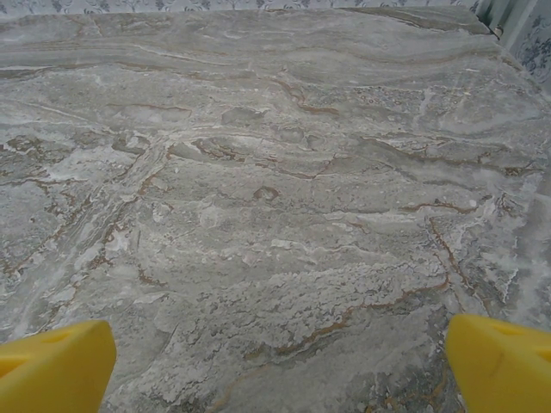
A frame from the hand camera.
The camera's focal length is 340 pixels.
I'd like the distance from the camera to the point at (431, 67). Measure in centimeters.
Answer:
29.5
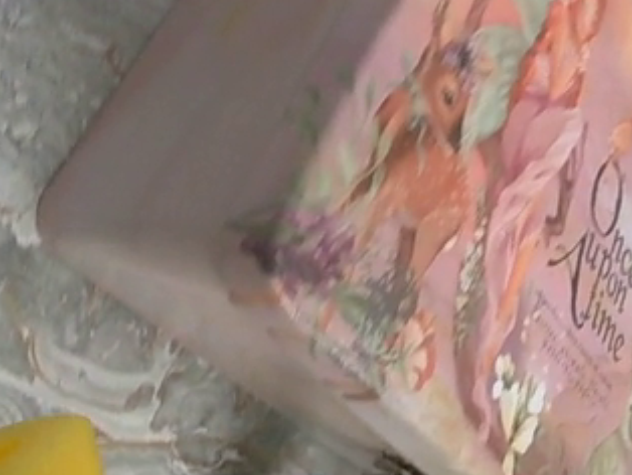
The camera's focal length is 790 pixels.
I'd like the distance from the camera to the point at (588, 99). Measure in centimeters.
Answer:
24.8
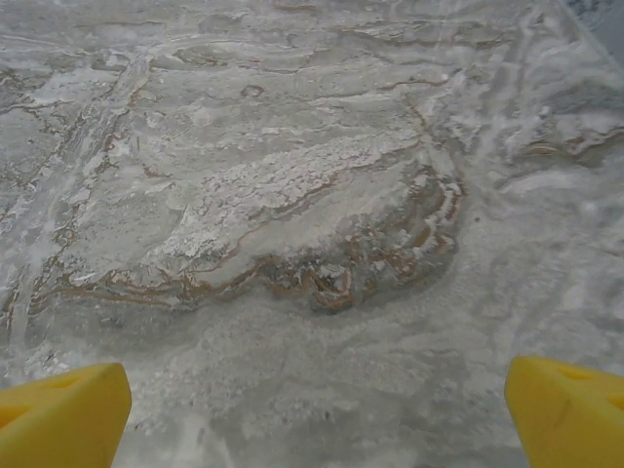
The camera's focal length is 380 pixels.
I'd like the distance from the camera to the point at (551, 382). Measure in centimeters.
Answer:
7.8
